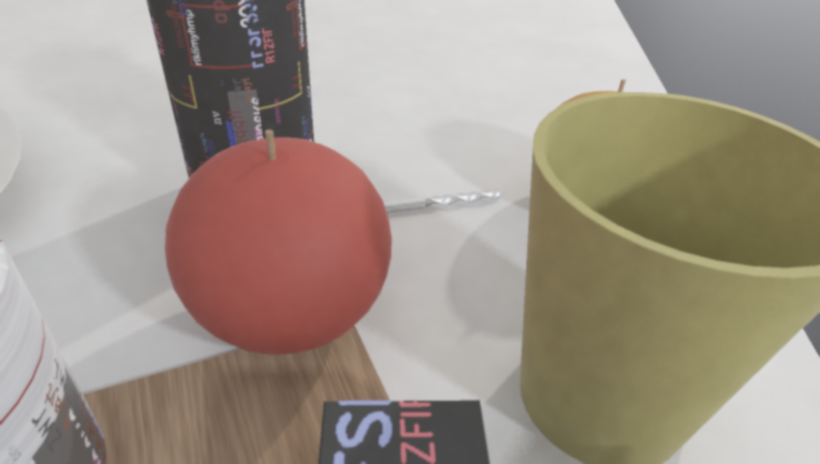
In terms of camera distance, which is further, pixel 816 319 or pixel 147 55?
pixel 816 319

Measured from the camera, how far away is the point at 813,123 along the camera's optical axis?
2365mm

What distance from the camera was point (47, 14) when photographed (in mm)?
517

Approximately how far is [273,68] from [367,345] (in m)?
0.124

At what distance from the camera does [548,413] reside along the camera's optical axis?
0.643 feet

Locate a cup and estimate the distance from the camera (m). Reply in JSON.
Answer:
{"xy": [646, 305], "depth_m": 0.138}

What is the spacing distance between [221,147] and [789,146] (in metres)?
0.218

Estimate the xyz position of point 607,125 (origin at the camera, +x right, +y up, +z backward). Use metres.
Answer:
(0.066, 0.036, -0.192)

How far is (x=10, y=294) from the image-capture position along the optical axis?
0.439ft

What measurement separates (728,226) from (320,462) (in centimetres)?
15.3

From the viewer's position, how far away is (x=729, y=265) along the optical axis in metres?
0.123

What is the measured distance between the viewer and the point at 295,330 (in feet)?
0.627

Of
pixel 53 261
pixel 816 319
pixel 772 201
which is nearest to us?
pixel 772 201

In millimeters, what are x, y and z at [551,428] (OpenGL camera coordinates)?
(49, -69, -200)

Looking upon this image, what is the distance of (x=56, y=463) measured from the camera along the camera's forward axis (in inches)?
5.98

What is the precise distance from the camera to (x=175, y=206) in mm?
197

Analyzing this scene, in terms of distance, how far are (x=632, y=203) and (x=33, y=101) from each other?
387mm

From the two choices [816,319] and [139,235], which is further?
[816,319]
